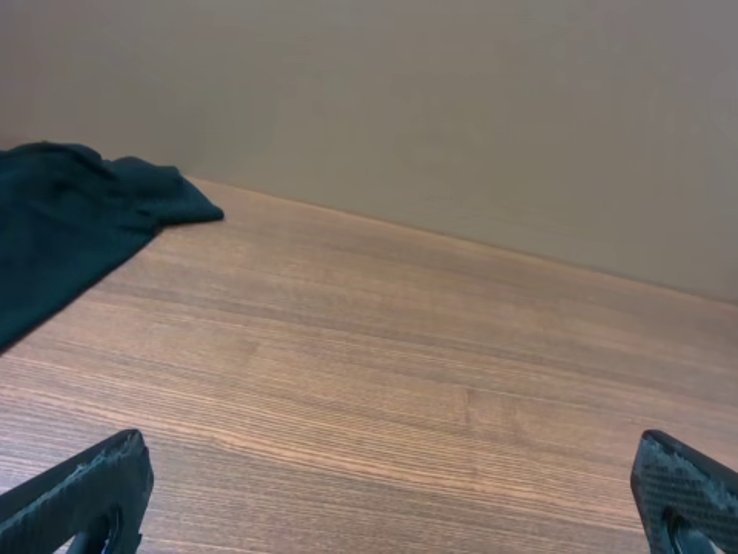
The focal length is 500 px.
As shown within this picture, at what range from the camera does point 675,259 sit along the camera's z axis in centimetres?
61.5

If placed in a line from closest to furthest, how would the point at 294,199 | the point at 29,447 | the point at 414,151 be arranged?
the point at 29,447 → the point at 414,151 → the point at 294,199

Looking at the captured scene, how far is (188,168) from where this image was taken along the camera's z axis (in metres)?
0.617

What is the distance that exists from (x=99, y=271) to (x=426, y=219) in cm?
36.2

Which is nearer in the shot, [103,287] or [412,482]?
[412,482]

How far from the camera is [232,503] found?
0.268 meters

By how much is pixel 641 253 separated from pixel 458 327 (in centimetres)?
31.6

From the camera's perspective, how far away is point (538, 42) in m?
0.502

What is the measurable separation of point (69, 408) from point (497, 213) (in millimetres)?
478

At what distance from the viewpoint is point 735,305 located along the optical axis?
637 mm

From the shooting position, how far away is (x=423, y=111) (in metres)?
0.552

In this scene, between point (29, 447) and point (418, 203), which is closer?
point (29, 447)

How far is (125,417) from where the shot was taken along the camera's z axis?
30.2 cm

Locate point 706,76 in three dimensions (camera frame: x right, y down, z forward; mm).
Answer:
(354, -211, 501)

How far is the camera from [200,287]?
0.430 metres

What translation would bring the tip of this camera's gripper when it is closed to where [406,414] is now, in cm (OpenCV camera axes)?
(2.2, 6.3, 25.4)

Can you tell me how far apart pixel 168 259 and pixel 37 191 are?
120mm

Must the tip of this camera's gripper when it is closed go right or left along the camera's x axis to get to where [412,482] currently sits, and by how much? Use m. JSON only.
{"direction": "right", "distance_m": 0.023}

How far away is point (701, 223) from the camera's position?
1.923ft

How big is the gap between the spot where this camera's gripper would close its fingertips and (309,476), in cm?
21.6

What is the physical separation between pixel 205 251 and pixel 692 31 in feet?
1.736

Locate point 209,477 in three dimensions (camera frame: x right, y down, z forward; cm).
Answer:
(-8.7, 11.1, 27.9)

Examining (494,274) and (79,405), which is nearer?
(79,405)

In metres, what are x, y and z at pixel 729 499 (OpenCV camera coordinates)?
(0.050, 0.031, 0.066)

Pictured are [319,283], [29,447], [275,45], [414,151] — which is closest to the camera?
[29,447]

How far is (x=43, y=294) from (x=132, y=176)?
18.6 centimetres

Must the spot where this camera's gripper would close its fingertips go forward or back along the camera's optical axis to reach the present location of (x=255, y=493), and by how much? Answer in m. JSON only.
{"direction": "forward", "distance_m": 0.181}
